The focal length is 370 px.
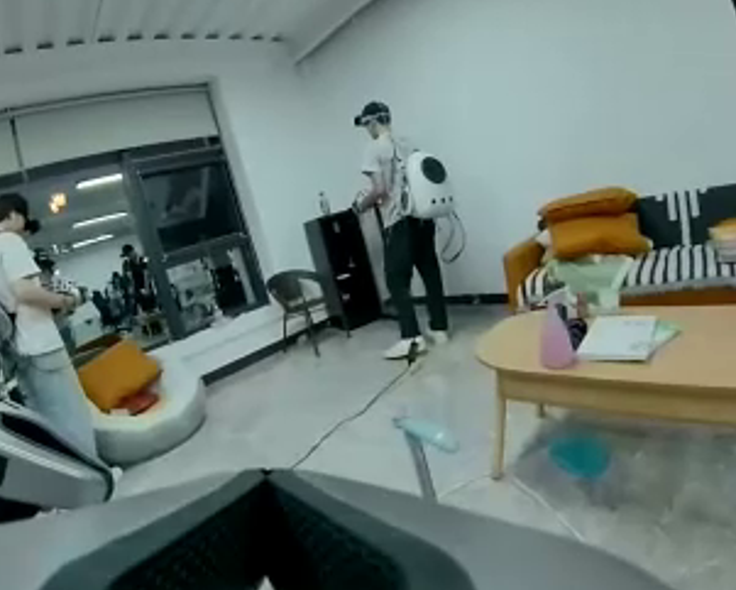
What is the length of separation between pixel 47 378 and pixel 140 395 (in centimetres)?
83.2

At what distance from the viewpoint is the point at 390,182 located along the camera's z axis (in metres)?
2.32

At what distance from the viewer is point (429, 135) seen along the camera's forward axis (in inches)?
115.23

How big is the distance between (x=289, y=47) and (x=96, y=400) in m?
3.55

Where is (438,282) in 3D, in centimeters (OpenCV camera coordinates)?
(46.9, -7.9, 250.0)

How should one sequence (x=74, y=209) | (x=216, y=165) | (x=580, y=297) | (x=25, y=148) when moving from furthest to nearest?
(x=216, y=165)
(x=74, y=209)
(x=25, y=148)
(x=580, y=297)

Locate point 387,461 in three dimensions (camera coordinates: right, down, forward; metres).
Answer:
(0.096, 0.662, 1.446)

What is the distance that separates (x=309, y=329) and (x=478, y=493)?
7.322 feet

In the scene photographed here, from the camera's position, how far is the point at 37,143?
190.9 cm

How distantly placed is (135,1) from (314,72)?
1.90m

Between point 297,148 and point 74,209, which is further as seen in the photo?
point 297,148

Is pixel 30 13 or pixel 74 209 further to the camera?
pixel 74 209

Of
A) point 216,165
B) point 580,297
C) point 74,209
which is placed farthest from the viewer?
point 216,165

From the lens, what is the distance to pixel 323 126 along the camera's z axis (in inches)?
138.87

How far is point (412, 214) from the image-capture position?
7.427ft

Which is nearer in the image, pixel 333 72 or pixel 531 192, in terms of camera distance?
pixel 531 192

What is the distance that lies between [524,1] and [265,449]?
125.03 inches

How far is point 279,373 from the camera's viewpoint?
264.4 cm

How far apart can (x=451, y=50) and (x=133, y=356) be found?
3181 millimetres

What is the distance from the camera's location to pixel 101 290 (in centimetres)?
249.5

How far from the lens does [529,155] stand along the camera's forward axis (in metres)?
2.52

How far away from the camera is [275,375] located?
2633 mm

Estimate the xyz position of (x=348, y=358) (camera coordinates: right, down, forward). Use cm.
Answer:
(-13.2, 45.4, 264.4)
